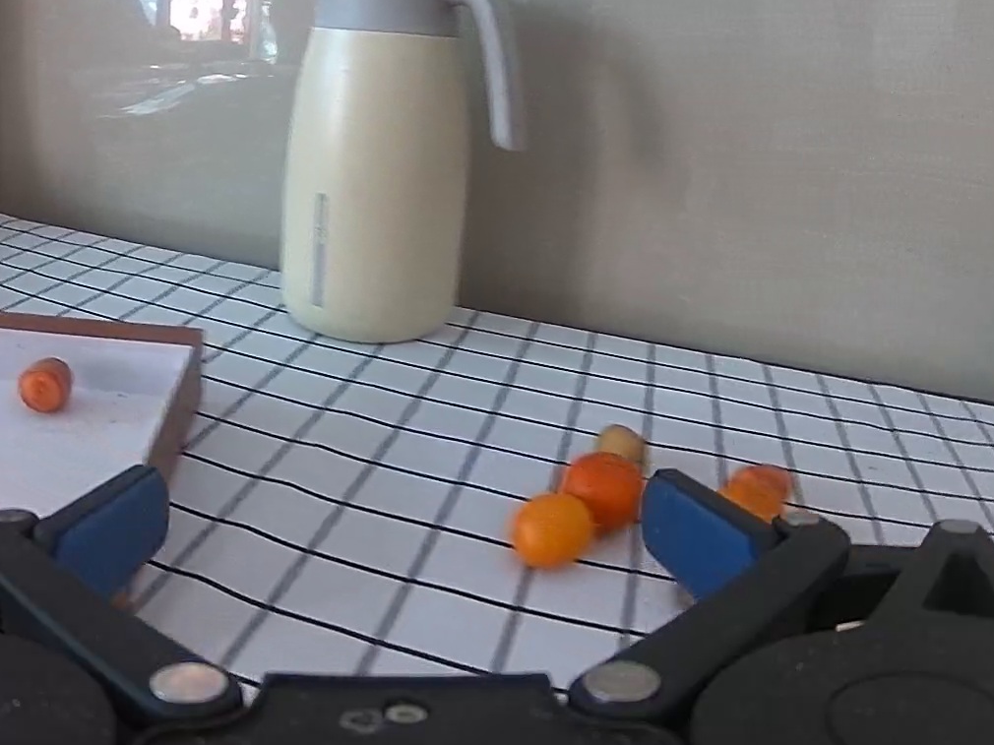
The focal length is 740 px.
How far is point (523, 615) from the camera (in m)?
0.281
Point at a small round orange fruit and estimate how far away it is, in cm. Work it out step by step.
Position in the image: (553, 527)
Opposite edges: (513, 548), (589, 510)
Size in pixels = √((589 − 513)² + (548 − 510)²) = 85 px
Actual size ≈ 3.7 cm
Depth = focal length × actual size ÷ size in pixels = 740 × 3.7 ÷ 85 = 32.2 cm
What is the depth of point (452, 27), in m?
0.468
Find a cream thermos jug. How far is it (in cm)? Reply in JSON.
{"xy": [378, 136], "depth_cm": 46.8}
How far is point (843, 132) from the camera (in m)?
0.486
